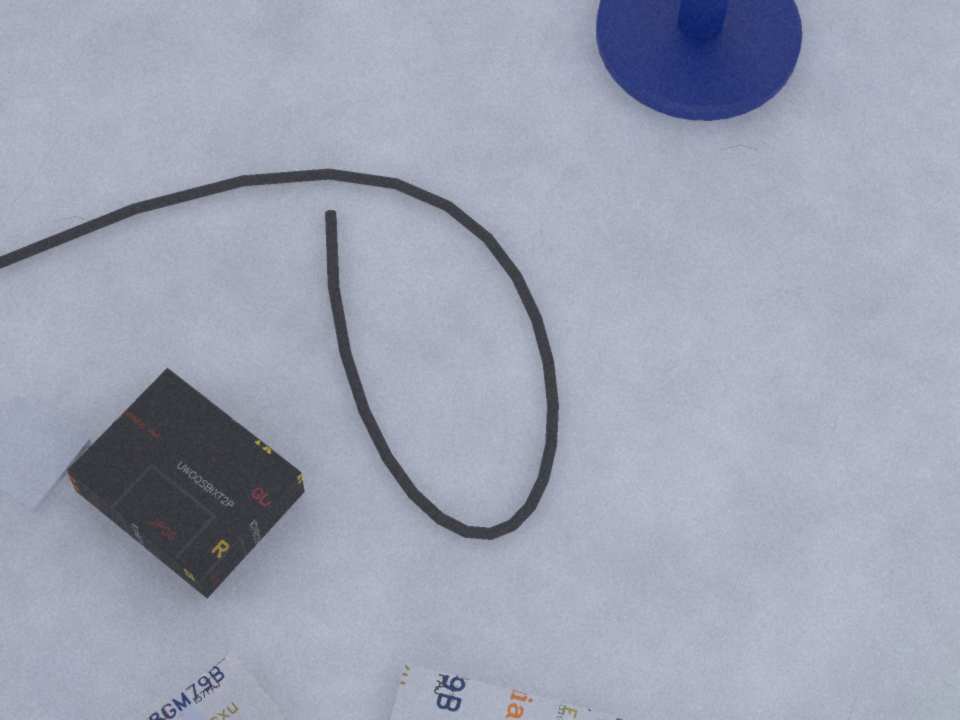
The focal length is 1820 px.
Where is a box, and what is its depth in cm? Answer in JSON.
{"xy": [186, 482], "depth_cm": 93.1}
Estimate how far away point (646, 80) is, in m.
1.060
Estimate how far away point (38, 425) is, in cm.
96.9
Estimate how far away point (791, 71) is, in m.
1.069
